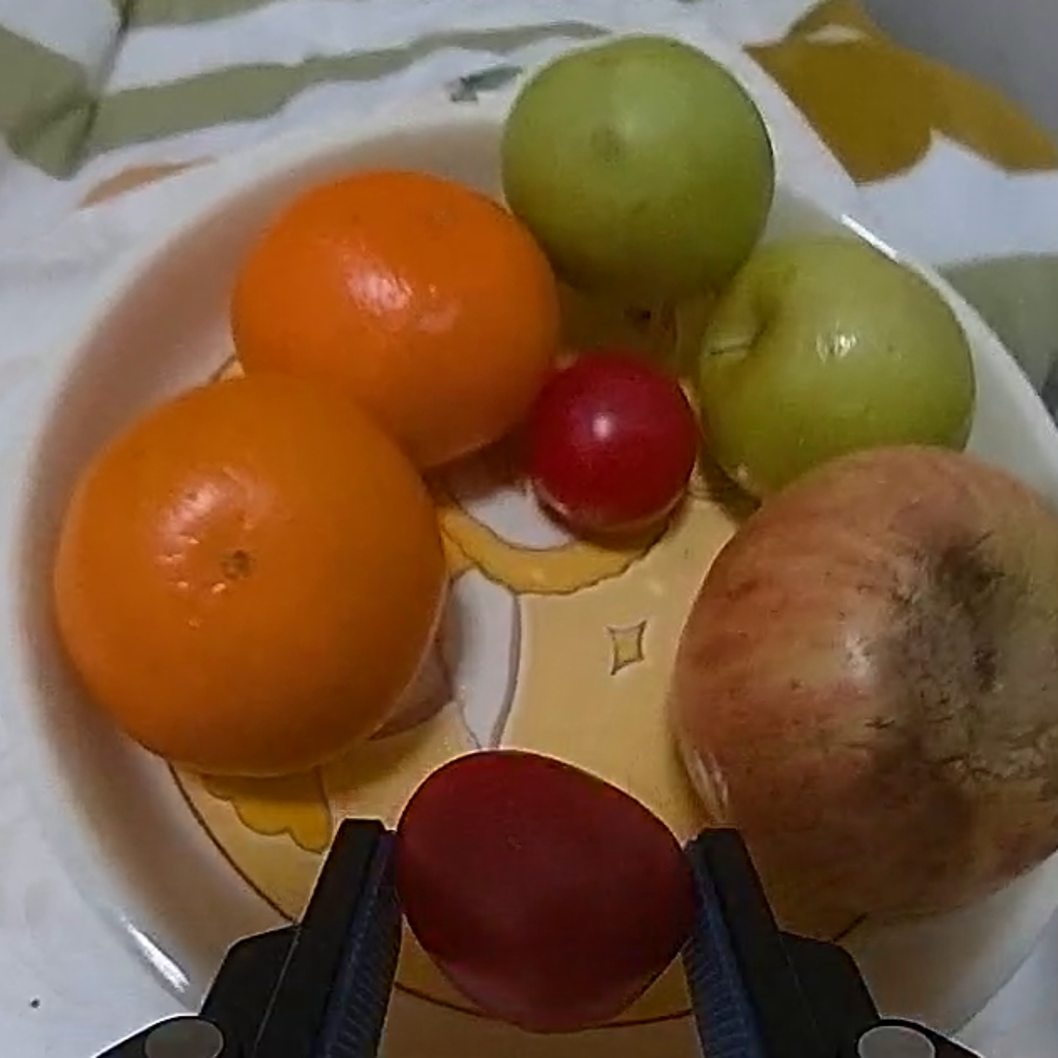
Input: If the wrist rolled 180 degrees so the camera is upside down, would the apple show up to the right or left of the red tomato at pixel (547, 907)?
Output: Left
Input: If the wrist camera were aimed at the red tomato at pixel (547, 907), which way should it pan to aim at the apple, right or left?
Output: Right
